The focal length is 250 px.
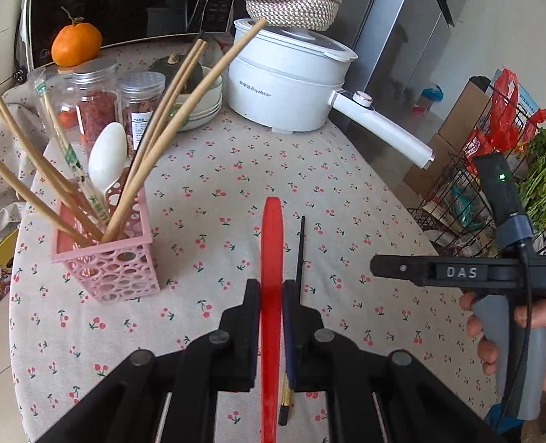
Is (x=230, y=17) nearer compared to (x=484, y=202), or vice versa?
(x=484, y=202)

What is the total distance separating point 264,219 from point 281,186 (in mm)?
230

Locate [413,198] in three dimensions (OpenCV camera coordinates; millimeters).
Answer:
(645, -109, 1033)

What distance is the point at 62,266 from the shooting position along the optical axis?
0.198 meters

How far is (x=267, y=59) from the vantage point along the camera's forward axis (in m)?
0.336

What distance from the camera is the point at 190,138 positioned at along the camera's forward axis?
37.5 cm

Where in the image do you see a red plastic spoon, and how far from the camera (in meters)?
[271, 228], 0.131 meters

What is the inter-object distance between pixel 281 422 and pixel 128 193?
218 mm

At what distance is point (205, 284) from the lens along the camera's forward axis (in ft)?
0.790

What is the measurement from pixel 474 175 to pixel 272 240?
486 millimetres

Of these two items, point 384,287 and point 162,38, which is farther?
point 162,38

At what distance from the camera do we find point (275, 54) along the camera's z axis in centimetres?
32.4

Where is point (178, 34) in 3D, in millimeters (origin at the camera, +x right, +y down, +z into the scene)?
(-202, -404, 407)

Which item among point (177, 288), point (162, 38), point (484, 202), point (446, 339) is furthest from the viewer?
point (162, 38)

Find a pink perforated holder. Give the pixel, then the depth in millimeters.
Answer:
(110, 261), 152 millimeters

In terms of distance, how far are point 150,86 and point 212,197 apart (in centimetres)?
16.2

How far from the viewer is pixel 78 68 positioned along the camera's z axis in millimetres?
187

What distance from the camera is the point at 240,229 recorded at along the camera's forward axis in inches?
11.61

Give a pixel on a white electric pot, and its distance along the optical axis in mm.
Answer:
[285,85], 363 mm

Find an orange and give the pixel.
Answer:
[75,44]

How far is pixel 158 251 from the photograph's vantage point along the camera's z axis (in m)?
0.248
